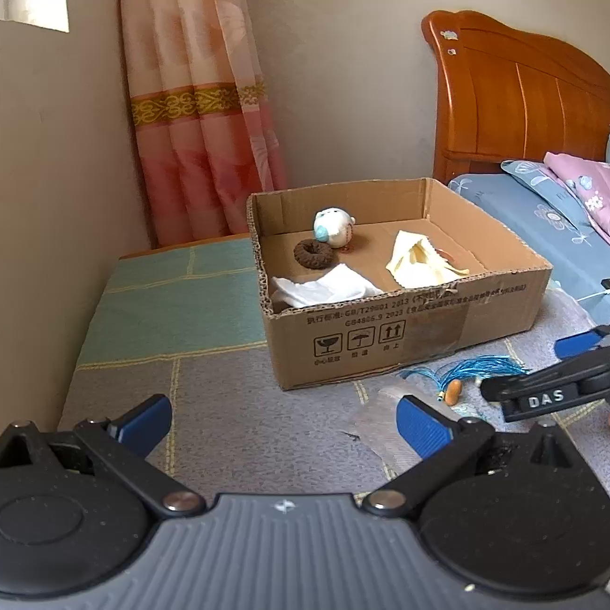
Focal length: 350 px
33 mm wide hole, the plush toy located at [333, 225] pass or not
(Y/N) Answer: N
how far away is the cardboard box located at [399, 327] from the plush toy located at [333, 225] Answer: 171 mm
What's the length of the vector from the pale yellow cloth located at [414, 265] to the wooden headboard located at [516, 94]? Answer: 1196 mm
At what distance from the camera does the pale yellow cloth appear? Answer: 299 mm
Please compare the cardboard box and the plush toy located at [333, 225] and say which is nearer to the camera. Answer: the cardboard box
